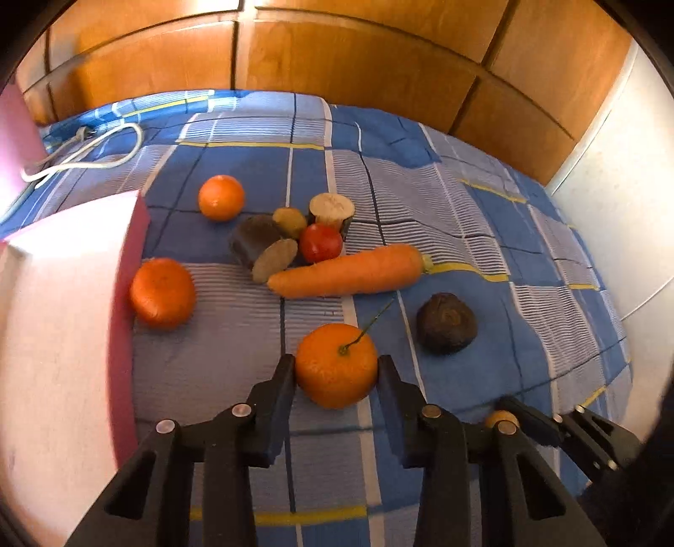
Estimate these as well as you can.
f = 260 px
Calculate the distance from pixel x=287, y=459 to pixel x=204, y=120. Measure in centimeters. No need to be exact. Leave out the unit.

35

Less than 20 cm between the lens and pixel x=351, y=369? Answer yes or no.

Yes

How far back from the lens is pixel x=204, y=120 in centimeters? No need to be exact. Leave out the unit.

23

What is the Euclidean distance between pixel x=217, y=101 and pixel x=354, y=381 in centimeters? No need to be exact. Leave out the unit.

41

